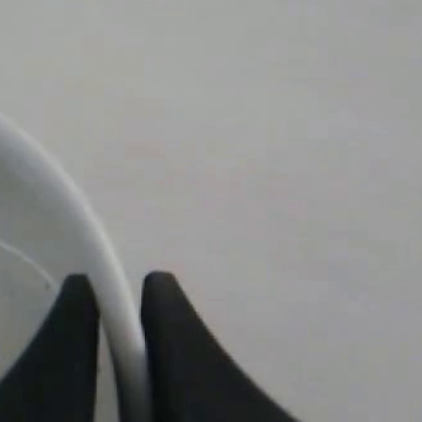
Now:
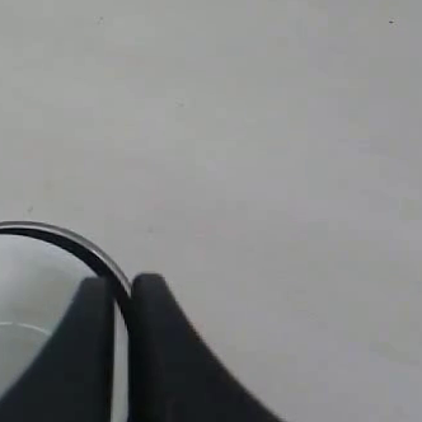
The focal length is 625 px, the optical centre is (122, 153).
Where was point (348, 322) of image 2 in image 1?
[387, 275]
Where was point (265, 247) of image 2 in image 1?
[260, 183]
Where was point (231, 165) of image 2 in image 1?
[197, 68]
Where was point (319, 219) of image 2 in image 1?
[327, 131]
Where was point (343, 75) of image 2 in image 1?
out of view
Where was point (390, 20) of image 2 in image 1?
out of view
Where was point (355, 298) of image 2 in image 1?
[390, 239]
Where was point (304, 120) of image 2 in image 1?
out of view
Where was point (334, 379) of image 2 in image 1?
[380, 358]
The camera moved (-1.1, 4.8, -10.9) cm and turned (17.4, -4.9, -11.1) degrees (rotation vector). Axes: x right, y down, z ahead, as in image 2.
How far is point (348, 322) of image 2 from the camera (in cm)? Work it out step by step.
Match in image 1: (387, 275)
Lens distortion: small
Corrected for the turn = (387, 275) rotated by (-17.4, 4.9, 11.1) degrees = (439, 568)
Parallax in y = 568 - 322 = 246 px
Pixels from centre = 568 - 153 = 415 px
Depth = (focal length * move down - pixels from centre * move ahead) / parallax = (625 * 4.8 - 415 * (-10.9)) / 246 = (3000 - (-4523.5)) / 246 = 7523.5 / 246 = 30.6 cm
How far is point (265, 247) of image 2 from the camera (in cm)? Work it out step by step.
Match in image 1: (260, 183)
Lens distortion: small
Corrected for the turn = (260, 183) rotated by (-17.4, 4.9, 11.1) degrees = (301, 419)
Parallax in y = 419 - 247 = 172 px
Pixels from centre = 419 - 153 = 266 px
Depth = (focal length * move down - pixels from centre * move ahead) / parallax = (625 * 4.8 - 266 * (-10.9)) / 172 = (3000 - (-2899.4)) / 172 = 5899.4 / 172 = 34.3 cm
